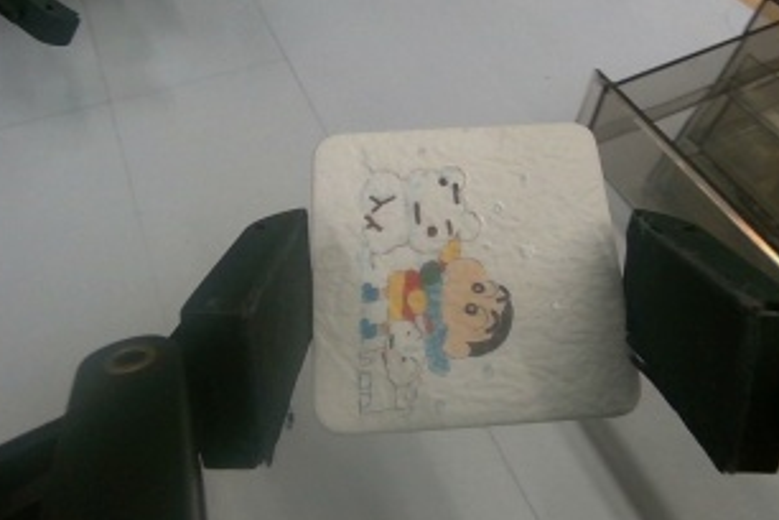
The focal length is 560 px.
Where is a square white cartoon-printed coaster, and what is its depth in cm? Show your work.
Pixel: (469, 317)
Opposite edges: (315, 286), (617, 269)
Apparent size = sqrt((617 - 315)**2 + (286 - 269)**2) = 302 px
Physical size ~ 4.9 cm
Distance = focal length * physical size / apparent size = 560 * 4.9 / 302 = 9.1 cm
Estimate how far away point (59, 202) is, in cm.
24.0
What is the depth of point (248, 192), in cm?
25.0
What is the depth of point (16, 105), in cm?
27.1
